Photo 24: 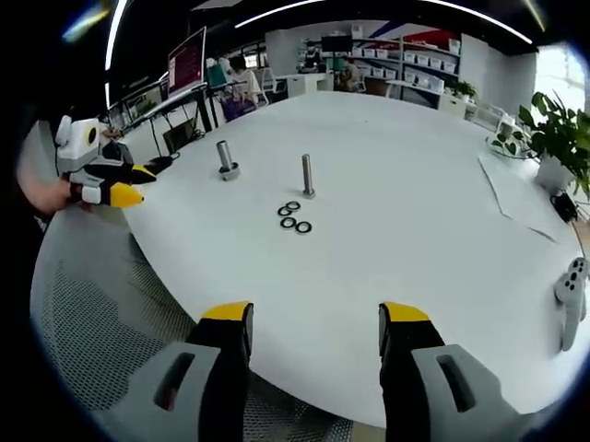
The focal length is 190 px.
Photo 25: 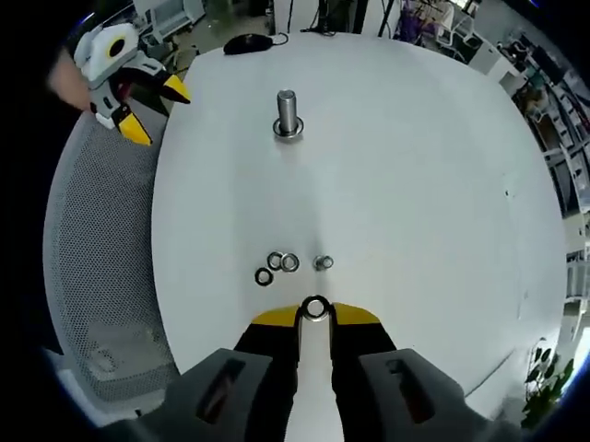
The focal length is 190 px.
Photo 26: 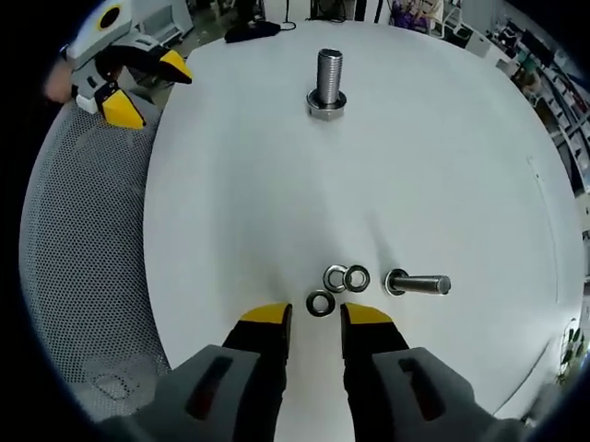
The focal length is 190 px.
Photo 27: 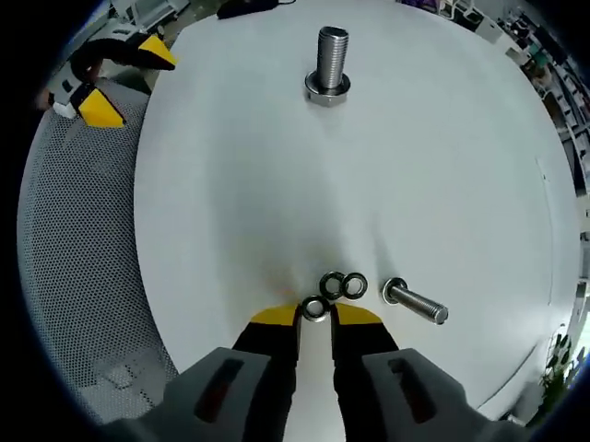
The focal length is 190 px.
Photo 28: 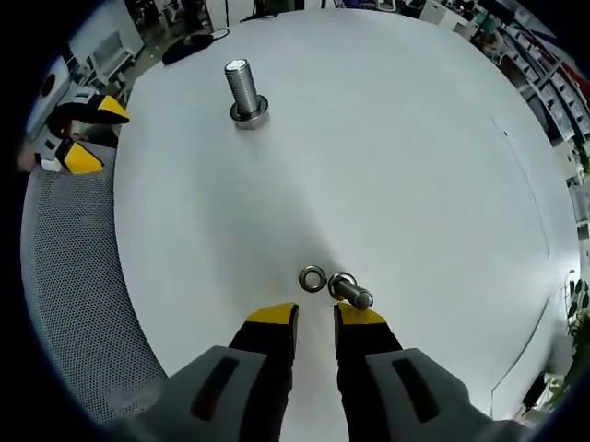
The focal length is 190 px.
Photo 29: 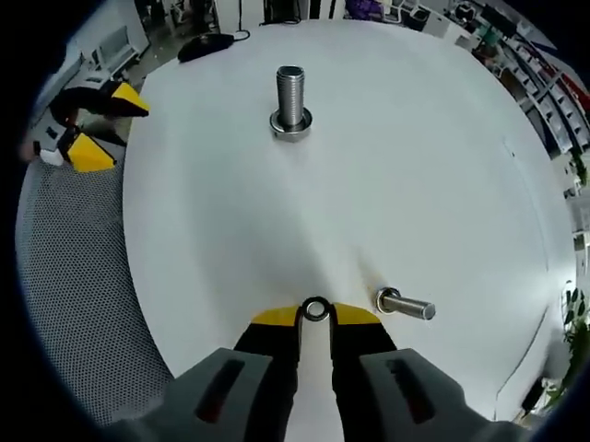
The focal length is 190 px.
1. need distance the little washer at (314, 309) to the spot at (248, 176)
About 11.8cm.
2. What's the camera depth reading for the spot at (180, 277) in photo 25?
About 18.5cm.
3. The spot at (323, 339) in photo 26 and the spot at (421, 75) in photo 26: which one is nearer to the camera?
The spot at (323, 339) in photo 26.
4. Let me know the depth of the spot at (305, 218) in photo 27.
About 13.1cm.
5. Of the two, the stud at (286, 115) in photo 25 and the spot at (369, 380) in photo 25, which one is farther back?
The stud at (286, 115) in photo 25.
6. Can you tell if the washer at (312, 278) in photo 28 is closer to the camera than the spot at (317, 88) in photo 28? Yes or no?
Yes.
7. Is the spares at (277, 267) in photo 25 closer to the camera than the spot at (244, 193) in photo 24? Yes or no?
Yes.
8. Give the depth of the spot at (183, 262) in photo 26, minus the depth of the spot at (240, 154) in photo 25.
-8.7cm.
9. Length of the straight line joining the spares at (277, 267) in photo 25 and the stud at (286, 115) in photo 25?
About 15.9cm.
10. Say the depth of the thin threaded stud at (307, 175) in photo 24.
About 24.2cm.
